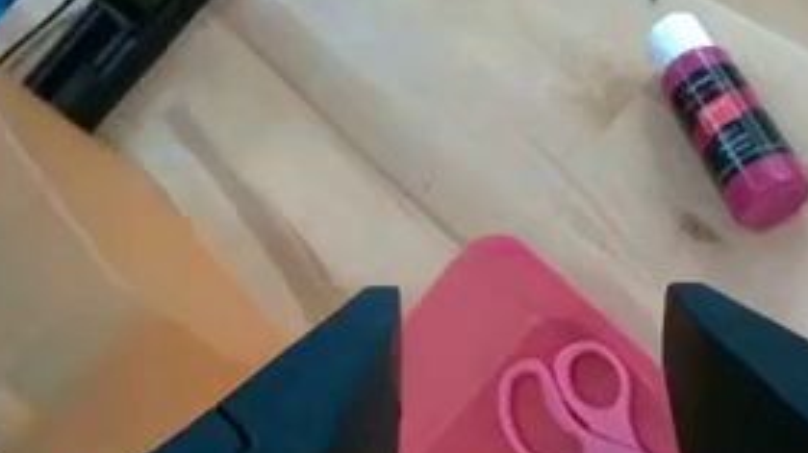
The pink bottle at [760, 177]: how wide?
(1) 3.1 centimeters
(2) 10.8 centimeters
(3) 5.8 centimeters
(4) 20.1 centimeters
(1)

how long is the pink bottle at [760, 177] actually, not in the image
(1) 10.1 centimeters
(2) 5.1 centimeters
(1)

In this picture, how far from the camera is the pink bottle at [760, 177]?
(1) 67.8 centimeters
(2) 19.3 centimeters
(3) 127.1 centimeters
(4) 36.1 centimeters
(4)

what is distance of the pink tray at [503, 313] to the camera
(1) 39.8 centimeters
(2) 27.8 centimeters
(1)

